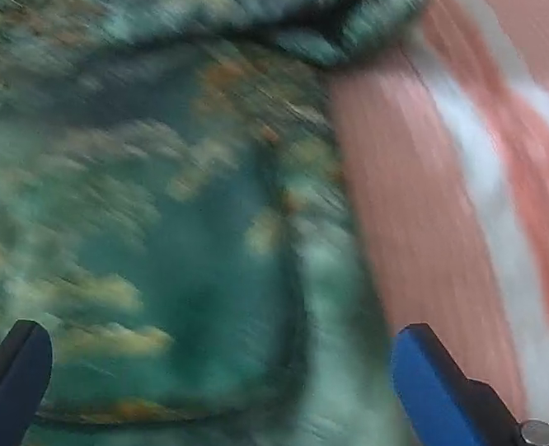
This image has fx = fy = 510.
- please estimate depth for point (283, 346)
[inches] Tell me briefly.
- Maybe 7.5 in.
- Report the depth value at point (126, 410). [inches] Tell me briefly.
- That's 7.0 in.
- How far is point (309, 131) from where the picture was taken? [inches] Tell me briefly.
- Looks like 10.2 in.
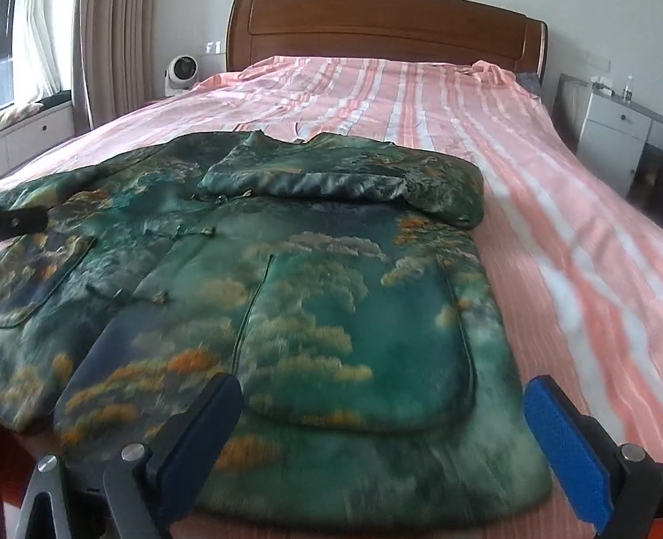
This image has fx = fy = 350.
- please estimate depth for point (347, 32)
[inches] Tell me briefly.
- Maybe 64.1 in.
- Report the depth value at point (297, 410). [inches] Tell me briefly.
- That's 6.2 in.
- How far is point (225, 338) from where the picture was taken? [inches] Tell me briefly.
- Looks like 7.6 in.
